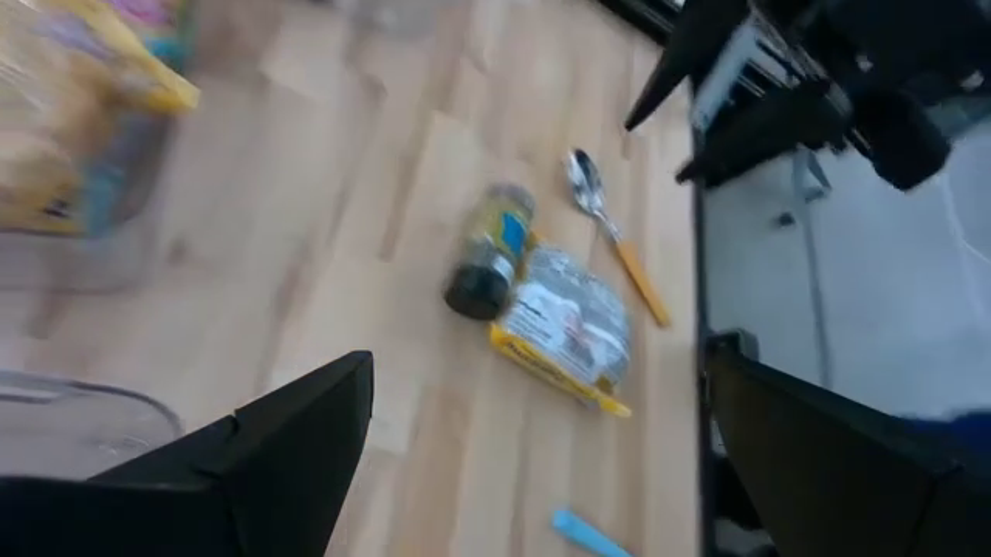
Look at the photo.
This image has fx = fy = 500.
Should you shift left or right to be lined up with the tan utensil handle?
right
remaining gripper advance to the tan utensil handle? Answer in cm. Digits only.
37.8
